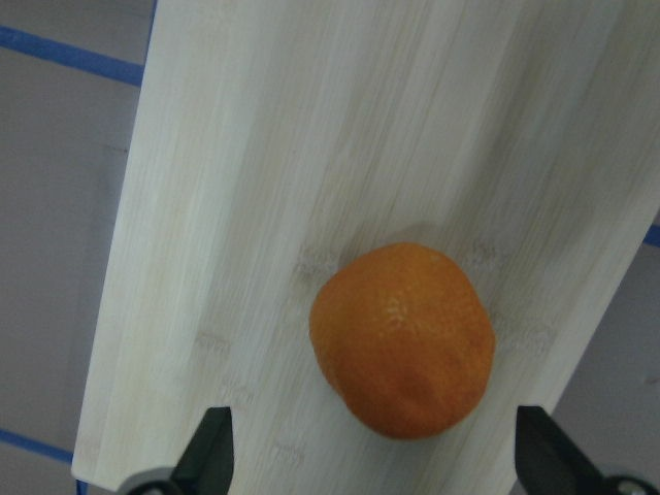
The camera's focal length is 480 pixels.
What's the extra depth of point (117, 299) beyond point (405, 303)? 0.052 m
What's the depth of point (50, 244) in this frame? 0.223 m
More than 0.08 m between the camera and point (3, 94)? Yes
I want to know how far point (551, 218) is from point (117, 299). 0.190 m
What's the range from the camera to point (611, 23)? 0.170 m
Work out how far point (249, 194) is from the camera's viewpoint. 0.196 m
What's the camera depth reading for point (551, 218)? 0.191 m
